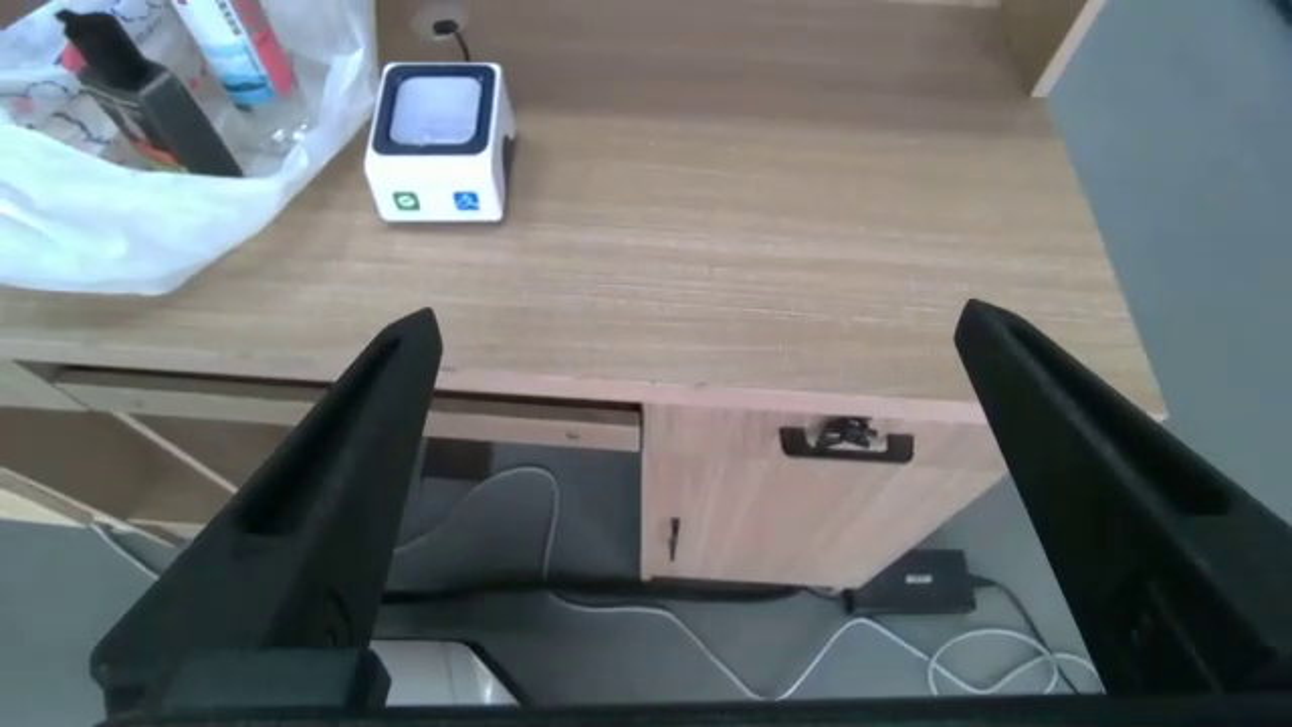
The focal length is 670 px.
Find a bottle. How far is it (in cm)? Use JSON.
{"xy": [146, 99], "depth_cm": 45.5}
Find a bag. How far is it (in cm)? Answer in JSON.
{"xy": [114, 229], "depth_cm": 43.3}
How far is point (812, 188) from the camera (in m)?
0.544
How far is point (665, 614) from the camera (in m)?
1.041
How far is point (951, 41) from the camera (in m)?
0.653
